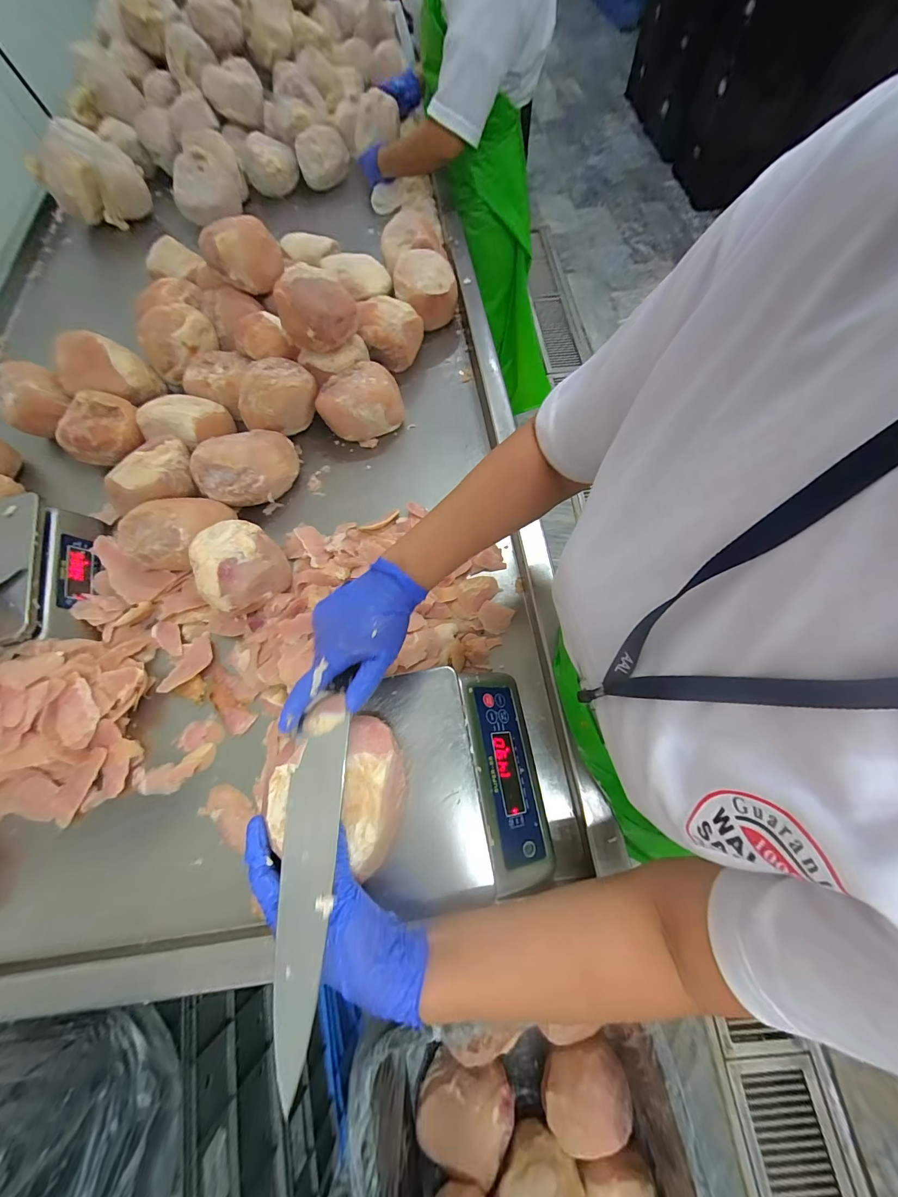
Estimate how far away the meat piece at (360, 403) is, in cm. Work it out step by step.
Edges: (324, 423), (395, 379)
Real size ≈ 14.2 cm
Size in pixels = √((395 − 324)² + (423 − 379)²) = 84 px
Focal length ≈ 400 px
Depth = focal length × real size ÷ size in pixels = 400 × 14.2 ÷ 84 = 67.6 cm
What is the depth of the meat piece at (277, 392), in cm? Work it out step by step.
Edges: (237, 397), (316, 397)
Real size ≈ 13.1 cm
Size in pixels = 316 − 237 = 79 px
Depth = focal length × real size ÷ size in pixels = 400 × 13.1 ÷ 79 = 66.3 cm
